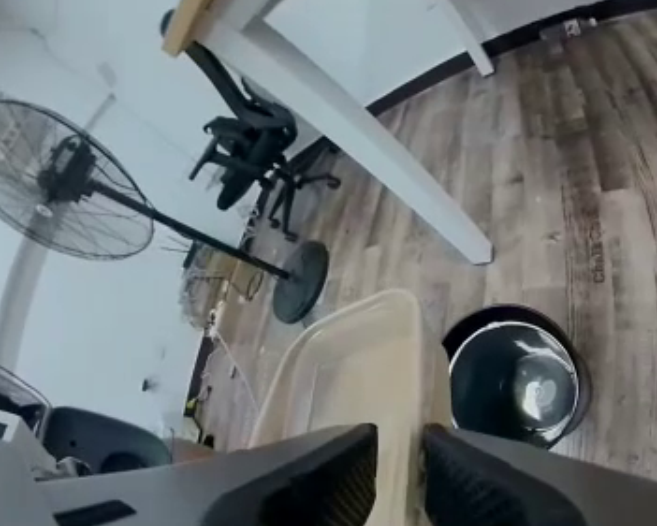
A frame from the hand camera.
Let me know the depth of the spot at (302, 274).
~1.46 m
What depth does the camera see the spot at (322, 212) at?
~1.67 m
Could you check which is nearer to the camera, the spot at (487, 407) or the spot at (173, 167)?
the spot at (487, 407)
What's the camera depth reading for the spot at (175, 270)?
~2.31 m
How much is the distance from the spot at (175, 270) to the spot at (322, 212)?
~1.42 m
distance the spot at (212, 328) and the spot at (225, 412)
~0.58 m
Estimate the camera's range to the spot at (225, 412).
~1.69 m
Report the depth value at the spot at (212, 328).
~1.98 m
